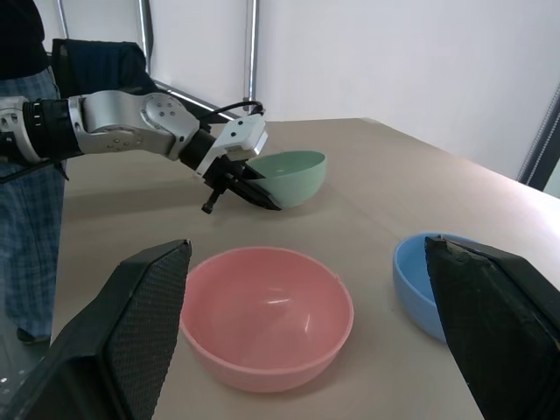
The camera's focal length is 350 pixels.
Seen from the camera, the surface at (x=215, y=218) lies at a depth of 17.4 inches.
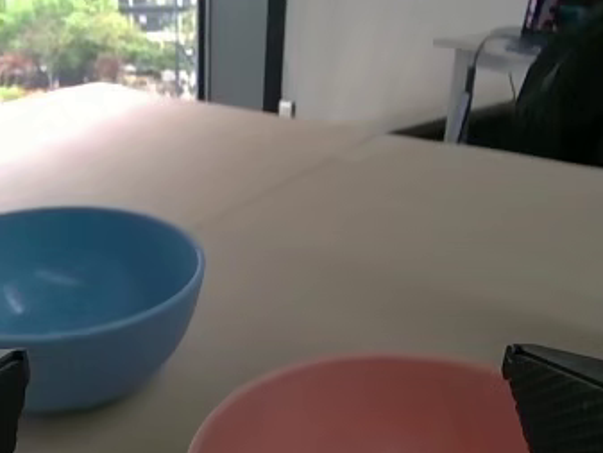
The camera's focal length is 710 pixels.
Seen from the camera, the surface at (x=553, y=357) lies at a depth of 3.8 inches.
